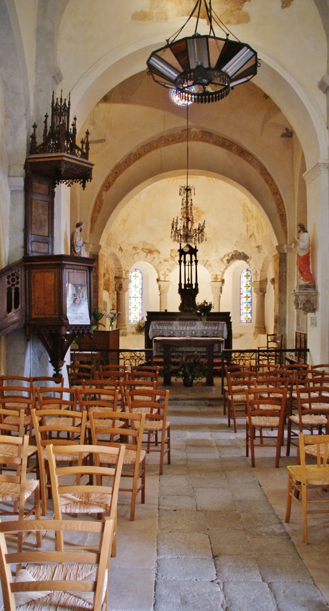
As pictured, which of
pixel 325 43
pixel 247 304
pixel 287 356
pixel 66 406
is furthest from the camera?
pixel 247 304

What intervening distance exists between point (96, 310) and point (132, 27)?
312 inches

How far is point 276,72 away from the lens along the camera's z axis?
30.3 feet

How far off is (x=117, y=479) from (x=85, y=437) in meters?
3.02

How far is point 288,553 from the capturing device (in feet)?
10.5

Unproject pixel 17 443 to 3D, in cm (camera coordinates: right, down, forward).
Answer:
(-91, 85, 295)

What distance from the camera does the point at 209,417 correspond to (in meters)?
7.75

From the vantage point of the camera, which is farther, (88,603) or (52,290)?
(52,290)

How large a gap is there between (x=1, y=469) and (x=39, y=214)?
4461 mm

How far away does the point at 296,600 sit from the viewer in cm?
266

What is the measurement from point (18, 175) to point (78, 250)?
250 centimetres

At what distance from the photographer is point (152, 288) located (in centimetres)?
2297

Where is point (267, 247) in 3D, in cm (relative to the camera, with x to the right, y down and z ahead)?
(399, -224, 1831)

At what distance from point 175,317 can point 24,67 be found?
937 cm

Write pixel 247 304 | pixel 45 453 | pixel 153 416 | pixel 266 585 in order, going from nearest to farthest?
pixel 266 585
pixel 45 453
pixel 153 416
pixel 247 304

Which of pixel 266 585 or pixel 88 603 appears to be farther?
pixel 266 585

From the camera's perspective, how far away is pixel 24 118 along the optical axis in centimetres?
765

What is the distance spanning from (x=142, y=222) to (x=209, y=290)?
451cm

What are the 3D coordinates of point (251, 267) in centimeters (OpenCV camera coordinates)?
(381, -168, 2075)

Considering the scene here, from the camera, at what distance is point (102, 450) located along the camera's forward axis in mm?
2721

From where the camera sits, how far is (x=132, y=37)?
360 inches

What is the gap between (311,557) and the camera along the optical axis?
316 cm

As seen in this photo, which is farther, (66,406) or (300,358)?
(300,358)
